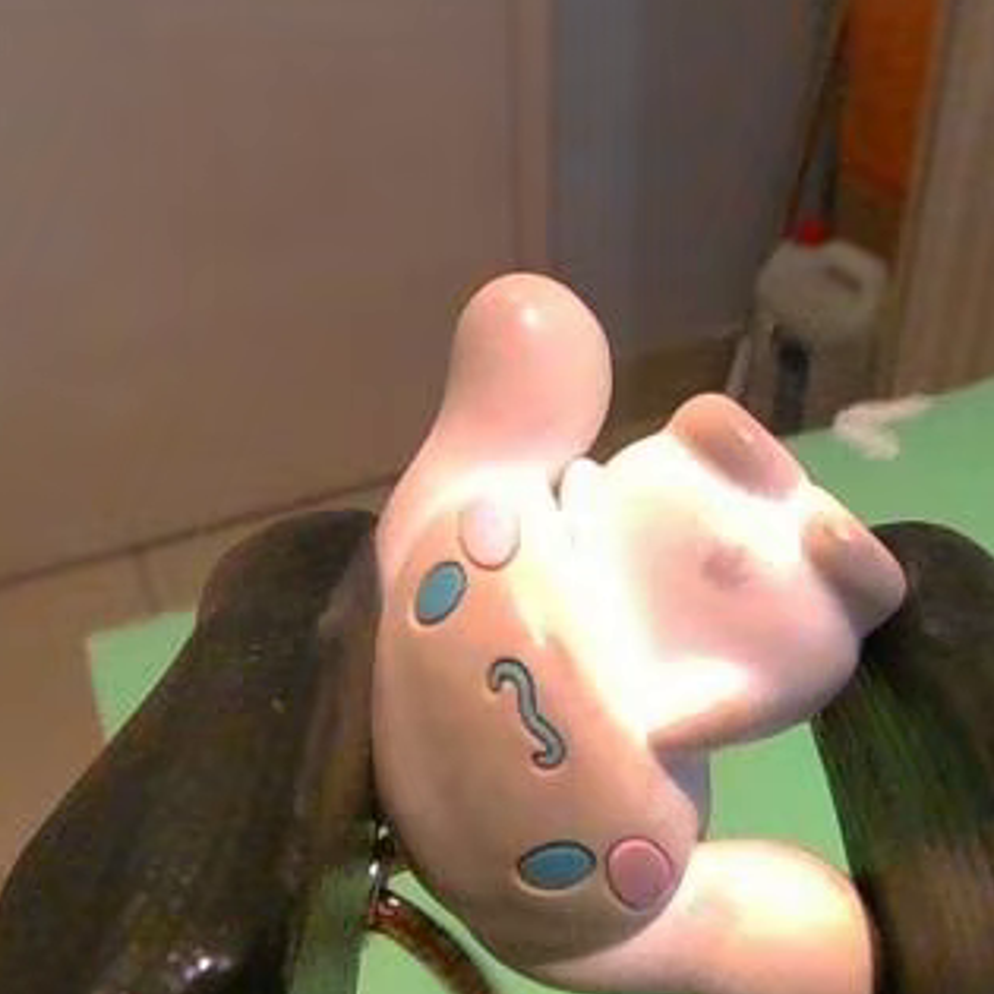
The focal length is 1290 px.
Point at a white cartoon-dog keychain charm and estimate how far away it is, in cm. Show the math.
Position in the image: (607, 698)
Endpoints: (378, 639), (850, 674)
Apparent span = sqrt((850 - 378)^2 + (674 - 639)^2) = 473 px
True span ≈ 2.9 cm
Depth = focal length * true span / apparent span = 1290 * 2.9 / 473 = 7.9 cm
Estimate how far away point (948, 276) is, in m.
1.015
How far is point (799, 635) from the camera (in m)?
0.077
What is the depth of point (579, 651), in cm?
7.5
